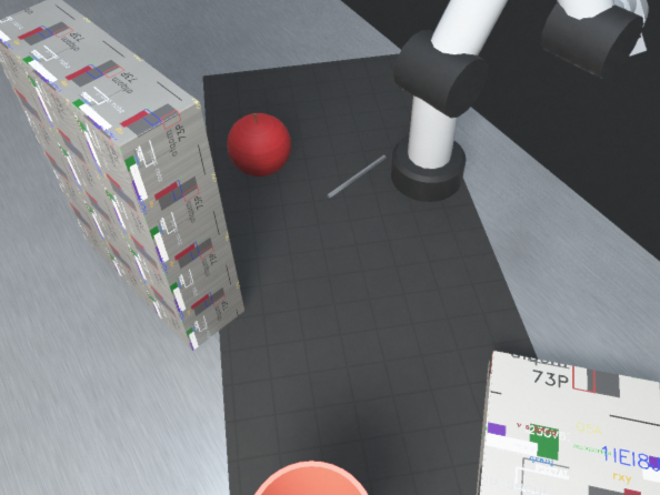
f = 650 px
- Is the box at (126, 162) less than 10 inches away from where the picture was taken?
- No
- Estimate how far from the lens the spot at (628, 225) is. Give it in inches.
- Approx. 72.8 inches
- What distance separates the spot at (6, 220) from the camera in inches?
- Approx. 25.7 inches
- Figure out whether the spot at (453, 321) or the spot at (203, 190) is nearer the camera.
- The spot at (203, 190)
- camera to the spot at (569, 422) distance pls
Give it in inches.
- Approx. 19.1 inches
